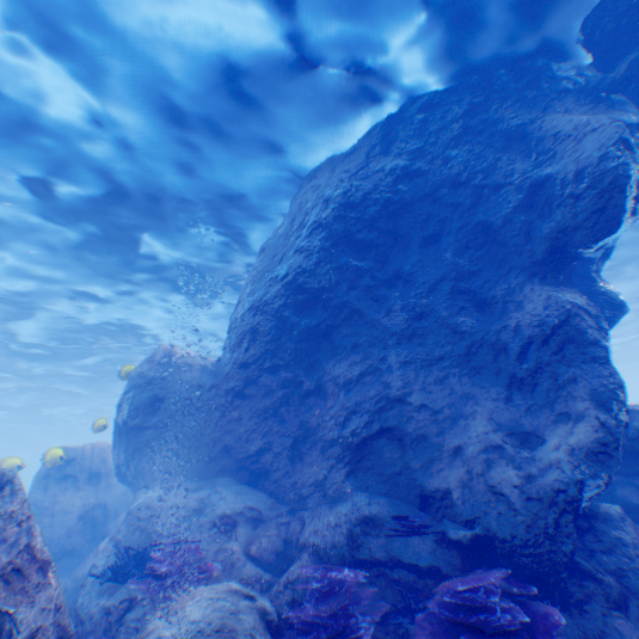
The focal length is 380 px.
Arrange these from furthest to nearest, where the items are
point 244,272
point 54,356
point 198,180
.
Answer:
1. point 54,356
2. point 244,272
3. point 198,180

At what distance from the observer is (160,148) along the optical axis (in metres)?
9.80

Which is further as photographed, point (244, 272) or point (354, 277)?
point (244, 272)

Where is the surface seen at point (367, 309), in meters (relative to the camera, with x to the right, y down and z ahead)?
(1.10, -0.23, 8.75)

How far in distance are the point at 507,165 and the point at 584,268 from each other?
10.1ft

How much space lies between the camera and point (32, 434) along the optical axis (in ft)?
154

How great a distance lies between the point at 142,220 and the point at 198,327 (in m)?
9.45

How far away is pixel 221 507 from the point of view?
8220 millimetres

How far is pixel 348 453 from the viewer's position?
771 centimetres

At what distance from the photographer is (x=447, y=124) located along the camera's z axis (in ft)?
28.8

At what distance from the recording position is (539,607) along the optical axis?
4724mm

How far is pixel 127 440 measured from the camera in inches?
401

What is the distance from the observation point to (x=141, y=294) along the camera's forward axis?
55.4 ft

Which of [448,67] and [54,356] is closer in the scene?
[448,67]

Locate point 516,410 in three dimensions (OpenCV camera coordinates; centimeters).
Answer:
(361, 165, 699)

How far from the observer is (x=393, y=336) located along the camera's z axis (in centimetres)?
845

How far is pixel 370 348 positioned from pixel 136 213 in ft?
28.5

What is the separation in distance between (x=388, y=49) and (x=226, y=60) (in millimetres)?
3419

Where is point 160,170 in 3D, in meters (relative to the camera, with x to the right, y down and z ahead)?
(-4.36, -4.11, 10.47)

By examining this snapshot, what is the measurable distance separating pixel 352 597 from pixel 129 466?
7494mm

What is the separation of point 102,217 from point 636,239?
21.0 metres

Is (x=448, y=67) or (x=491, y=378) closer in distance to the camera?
(x=491, y=378)

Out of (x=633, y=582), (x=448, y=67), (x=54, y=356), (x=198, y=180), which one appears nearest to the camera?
(x=633, y=582)
